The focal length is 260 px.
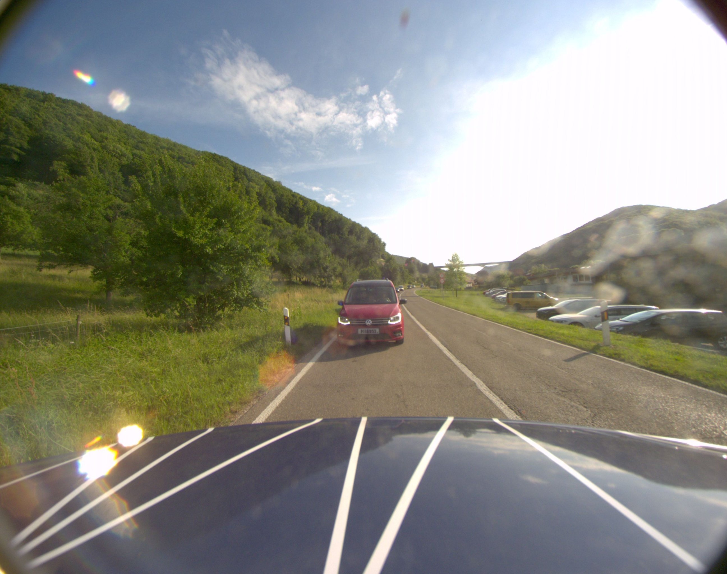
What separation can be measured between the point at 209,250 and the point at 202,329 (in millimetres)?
2729

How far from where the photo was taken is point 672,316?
10.0 m

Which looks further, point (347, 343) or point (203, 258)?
point (203, 258)

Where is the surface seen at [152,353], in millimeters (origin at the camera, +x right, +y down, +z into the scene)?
(-4741, 1420, 5691)

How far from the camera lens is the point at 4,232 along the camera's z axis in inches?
1152

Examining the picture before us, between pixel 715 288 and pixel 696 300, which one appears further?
pixel 696 300

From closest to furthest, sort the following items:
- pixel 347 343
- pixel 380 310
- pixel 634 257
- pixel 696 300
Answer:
1. pixel 347 343
2. pixel 380 310
3. pixel 696 300
4. pixel 634 257

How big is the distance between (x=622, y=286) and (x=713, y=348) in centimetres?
2295

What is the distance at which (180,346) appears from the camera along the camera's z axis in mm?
6177

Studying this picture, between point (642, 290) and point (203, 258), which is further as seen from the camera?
point (642, 290)

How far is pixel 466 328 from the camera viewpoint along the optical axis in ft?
31.9

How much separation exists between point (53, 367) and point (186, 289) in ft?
13.8

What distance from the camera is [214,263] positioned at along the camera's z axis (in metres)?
9.66

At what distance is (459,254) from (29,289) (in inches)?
1871

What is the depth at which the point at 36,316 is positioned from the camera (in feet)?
37.7

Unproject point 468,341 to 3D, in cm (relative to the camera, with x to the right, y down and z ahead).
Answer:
(303, 152, 748)

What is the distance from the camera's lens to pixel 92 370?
4.77m

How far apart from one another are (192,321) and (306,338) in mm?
4755

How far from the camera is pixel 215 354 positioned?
6.32m

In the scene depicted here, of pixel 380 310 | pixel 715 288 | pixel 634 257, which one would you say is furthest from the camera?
pixel 634 257

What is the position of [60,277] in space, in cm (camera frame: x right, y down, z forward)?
(-2347, -94, 1965)

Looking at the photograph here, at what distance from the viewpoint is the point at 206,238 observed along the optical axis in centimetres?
888

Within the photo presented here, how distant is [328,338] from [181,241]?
5.55m
